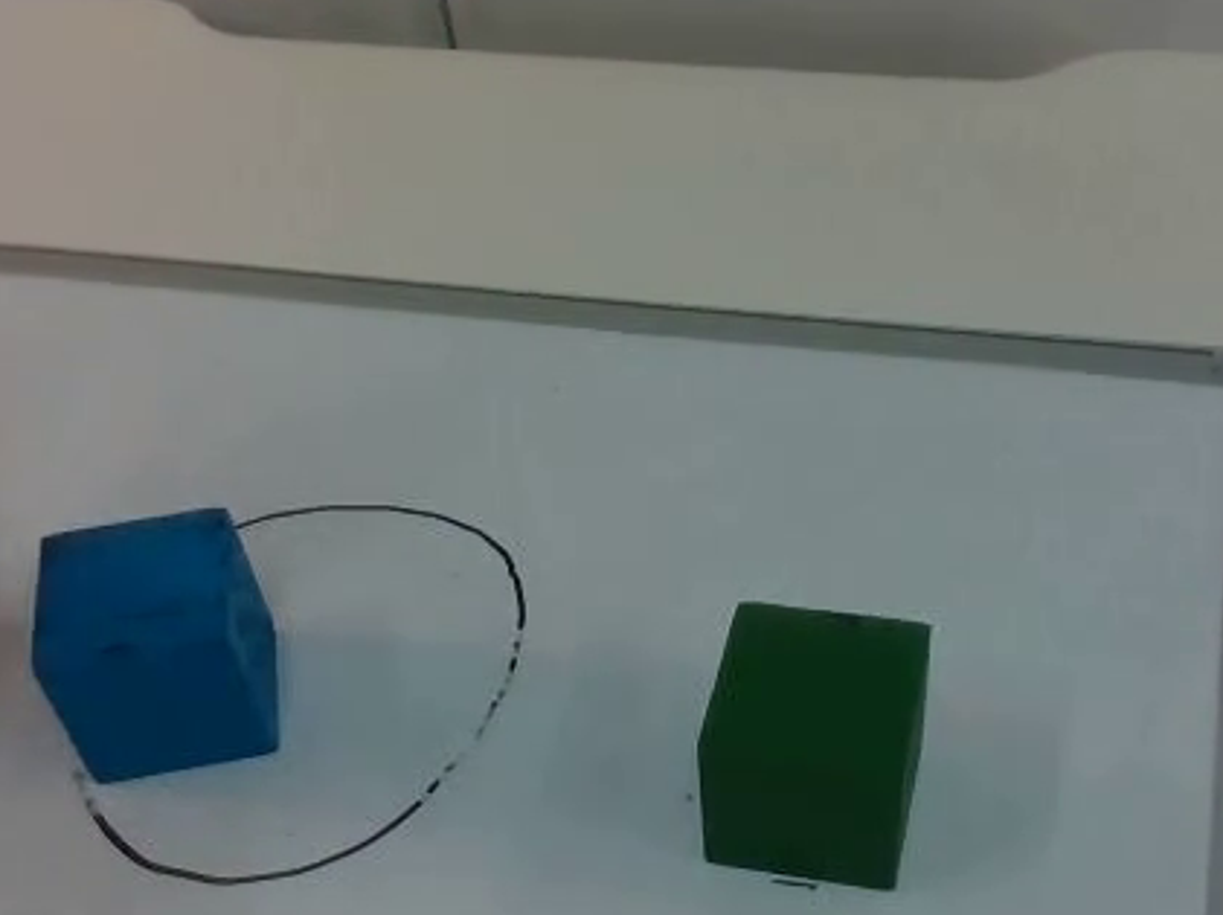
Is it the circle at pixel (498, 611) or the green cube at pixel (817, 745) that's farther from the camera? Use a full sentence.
Depth comparison of the circle at pixel (498, 611) and the green cube at pixel (817, 745): the farther is the circle.

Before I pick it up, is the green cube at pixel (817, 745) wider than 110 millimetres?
No.

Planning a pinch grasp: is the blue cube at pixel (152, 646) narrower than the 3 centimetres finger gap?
No.

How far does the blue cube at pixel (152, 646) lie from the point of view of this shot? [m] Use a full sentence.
The blue cube at pixel (152, 646) appears at a camera distance of 0.443 metres.

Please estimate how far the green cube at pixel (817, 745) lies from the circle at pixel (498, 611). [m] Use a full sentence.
The segment joining the green cube at pixel (817, 745) and the circle at pixel (498, 611) has a length of 0.142 metres.

